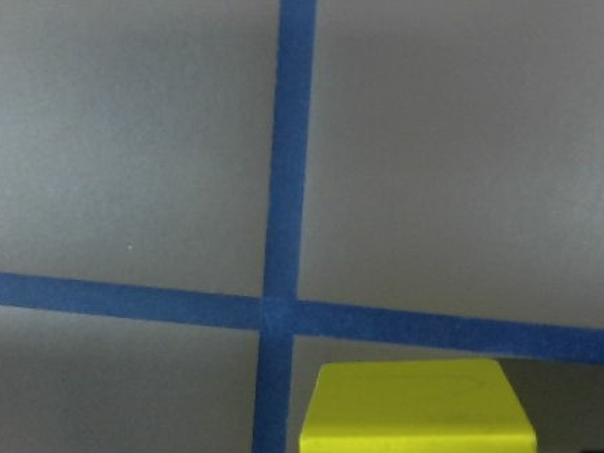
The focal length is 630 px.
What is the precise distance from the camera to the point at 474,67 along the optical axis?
0.173m

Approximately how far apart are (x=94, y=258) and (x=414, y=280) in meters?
0.095

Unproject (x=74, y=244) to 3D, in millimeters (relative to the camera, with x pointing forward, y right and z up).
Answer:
(193, -68, -6)

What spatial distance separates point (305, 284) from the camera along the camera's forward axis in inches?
7.27

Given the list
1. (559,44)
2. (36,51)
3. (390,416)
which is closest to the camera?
(390,416)

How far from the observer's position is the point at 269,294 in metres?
0.186

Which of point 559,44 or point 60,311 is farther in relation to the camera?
point 60,311

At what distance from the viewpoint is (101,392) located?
7.71 inches

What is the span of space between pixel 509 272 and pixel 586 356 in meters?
0.033

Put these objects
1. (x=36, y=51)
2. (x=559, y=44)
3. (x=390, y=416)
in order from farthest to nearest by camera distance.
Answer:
(x=36, y=51) > (x=559, y=44) > (x=390, y=416)

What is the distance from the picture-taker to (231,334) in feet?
0.619

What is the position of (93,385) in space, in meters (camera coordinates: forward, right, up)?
(0.196, -0.064, -0.049)

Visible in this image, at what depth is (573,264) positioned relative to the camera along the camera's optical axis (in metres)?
0.174

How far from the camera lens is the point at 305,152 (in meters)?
0.181

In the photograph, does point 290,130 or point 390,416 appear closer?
point 390,416

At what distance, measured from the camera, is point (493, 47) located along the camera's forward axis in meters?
0.171

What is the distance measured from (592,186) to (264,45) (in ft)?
0.327

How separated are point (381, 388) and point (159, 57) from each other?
0.364ft

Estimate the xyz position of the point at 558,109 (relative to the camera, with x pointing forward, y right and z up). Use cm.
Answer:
(17.1, 7.0, 3.2)

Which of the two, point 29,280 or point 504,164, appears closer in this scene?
point 504,164

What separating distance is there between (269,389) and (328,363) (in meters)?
0.021

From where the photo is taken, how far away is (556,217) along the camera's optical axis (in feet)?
0.569

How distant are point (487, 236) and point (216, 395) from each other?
9.3 centimetres
